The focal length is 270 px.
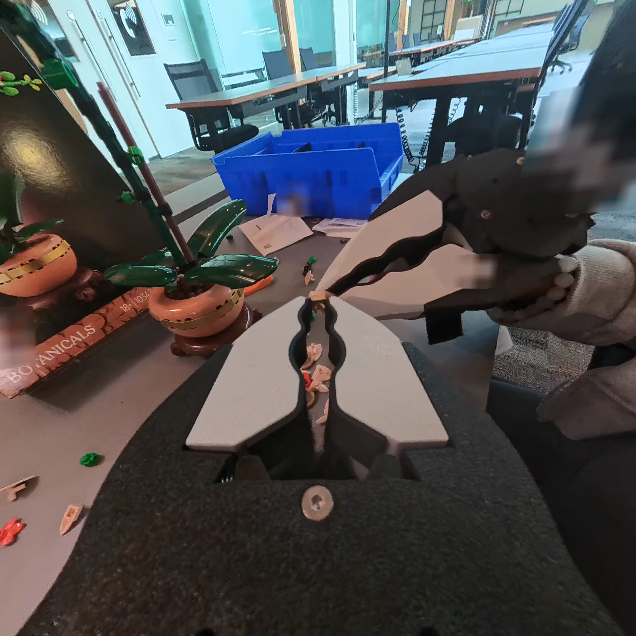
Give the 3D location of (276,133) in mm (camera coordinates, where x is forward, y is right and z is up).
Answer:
(4121, -637, 2847)

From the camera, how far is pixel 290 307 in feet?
0.380

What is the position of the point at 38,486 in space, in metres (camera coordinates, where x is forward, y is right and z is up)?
(0.196, -0.205, -0.124)

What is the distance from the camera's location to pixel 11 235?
0.220 metres

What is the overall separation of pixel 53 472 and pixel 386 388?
272 millimetres

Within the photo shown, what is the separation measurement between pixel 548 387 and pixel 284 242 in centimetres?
104.5

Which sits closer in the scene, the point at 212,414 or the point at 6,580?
the point at 212,414

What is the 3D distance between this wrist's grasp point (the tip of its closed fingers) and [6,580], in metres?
0.249

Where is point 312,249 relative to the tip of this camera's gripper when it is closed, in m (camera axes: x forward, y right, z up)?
(0.257, -0.008, 0.094)

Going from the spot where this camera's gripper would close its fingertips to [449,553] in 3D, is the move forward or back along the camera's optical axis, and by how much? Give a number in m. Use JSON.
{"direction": "back", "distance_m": 0.101}

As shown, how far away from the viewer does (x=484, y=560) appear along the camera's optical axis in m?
0.043

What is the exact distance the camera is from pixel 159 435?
6.6cm

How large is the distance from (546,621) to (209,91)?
3.708 m

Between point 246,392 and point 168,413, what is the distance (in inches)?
0.81

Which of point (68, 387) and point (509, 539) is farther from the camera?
point (68, 387)

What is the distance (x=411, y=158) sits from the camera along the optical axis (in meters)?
2.529

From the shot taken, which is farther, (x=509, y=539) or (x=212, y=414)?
(x=212, y=414)

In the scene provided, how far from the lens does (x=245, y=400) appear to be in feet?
0.245

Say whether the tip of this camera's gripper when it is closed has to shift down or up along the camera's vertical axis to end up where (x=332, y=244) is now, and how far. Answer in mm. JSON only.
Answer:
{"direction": "up", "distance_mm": 103}

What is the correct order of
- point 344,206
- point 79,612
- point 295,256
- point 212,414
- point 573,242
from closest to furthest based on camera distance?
point 79,612 → point 212,414 → point 573,242 → point 295,256 → point 344,206

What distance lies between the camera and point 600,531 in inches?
7.81

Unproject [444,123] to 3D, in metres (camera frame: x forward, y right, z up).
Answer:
(1.403, 0.666, 1.023)

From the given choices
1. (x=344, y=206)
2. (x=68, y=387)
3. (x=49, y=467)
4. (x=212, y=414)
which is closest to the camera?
(x=212, y=414)

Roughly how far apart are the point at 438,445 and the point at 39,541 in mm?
260

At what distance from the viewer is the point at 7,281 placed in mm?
217

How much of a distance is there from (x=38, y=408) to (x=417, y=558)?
1.134 ft

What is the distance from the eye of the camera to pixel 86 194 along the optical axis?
25.5 centimetres
